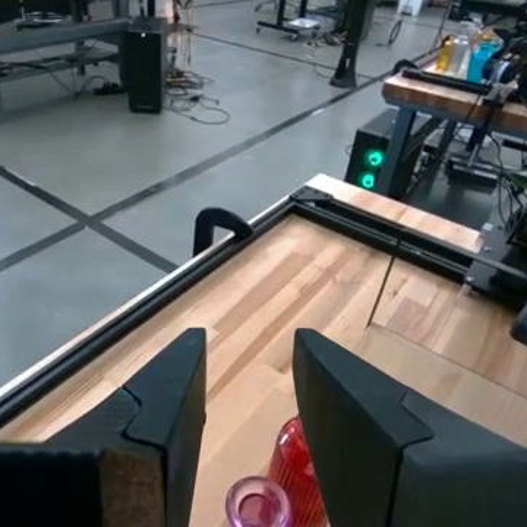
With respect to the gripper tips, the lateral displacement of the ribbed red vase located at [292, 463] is 40 mm right.
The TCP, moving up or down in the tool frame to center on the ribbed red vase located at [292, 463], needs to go 164 mm down.
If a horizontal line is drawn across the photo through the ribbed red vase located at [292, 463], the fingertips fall above it.
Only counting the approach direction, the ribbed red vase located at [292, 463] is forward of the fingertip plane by 144 mm.
